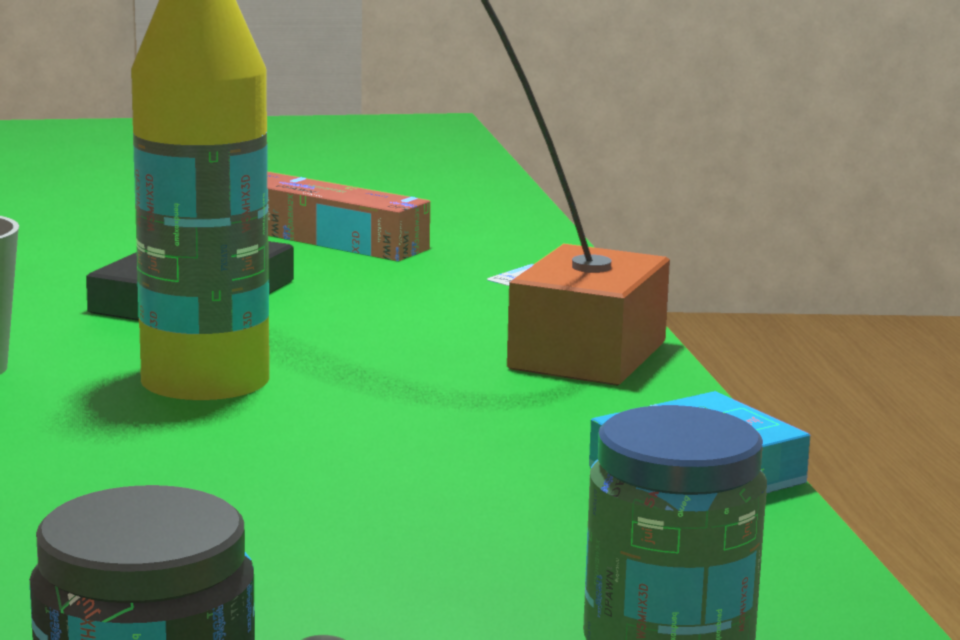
* **Distance (the spot at column 671, row 40, the jar at column 143, row 568):** 3.36 m.
* **depth offset the box at column 347, row 218 relative to the jar at column 143, row 568:** 0.75 m.
* **the spot at column 144, row 61 depth (from camera):** 1.07 m.
* **depth of the spot at column 227, row 313:** 1.10 m.
